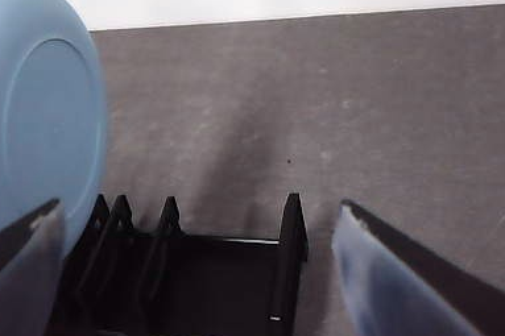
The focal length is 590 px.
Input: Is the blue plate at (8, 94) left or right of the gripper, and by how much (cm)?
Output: Estimate: 11.0 centimeters left.
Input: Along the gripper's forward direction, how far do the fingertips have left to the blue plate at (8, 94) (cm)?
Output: Still 20.3 centimeters.
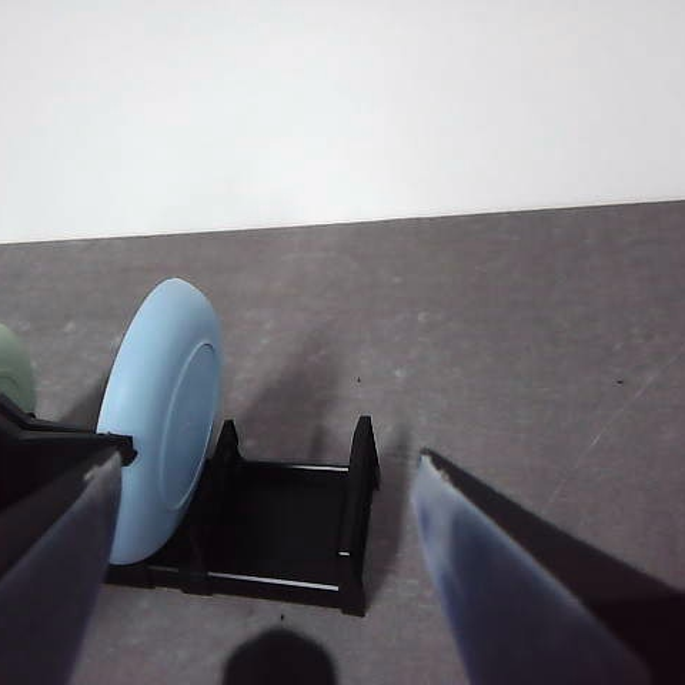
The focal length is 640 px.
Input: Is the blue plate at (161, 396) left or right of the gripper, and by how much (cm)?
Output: Estimate: 6.3 centimeters left.
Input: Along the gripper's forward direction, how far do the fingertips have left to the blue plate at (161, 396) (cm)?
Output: Still 23.0 centimeters.
